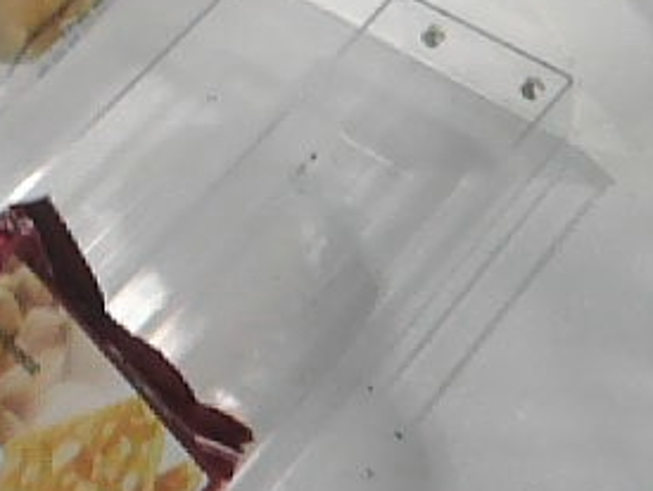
Query: Checking: how far is the spot at pixel (335, 276) from my camera right now? No need to be exact. Write numbers in words.
Result: four hundred fifteen millimetres
Query: Figure out whether the spot at pixel (160, 406) or the spot at pixel (585, 354) is nearer the camera.
Result: the spot at pixel (160, 406)
Query: quick check: the spot at pixel (611, 437) or the spot at pixel (252, 200) closer to cam?
Result: the spot at pixel (611, 437)
Query: I'd like the distance from the camera to the spot at pixel (20, 3). No need to be exact. Write numbers in words.
Result: three hundred twenty millimetres
Query: What's the distance to the spot at pixel (580, 345) from the camera position? No need to be exact. Write numbers in words.
Result: three hundred eighty-eight millimetres
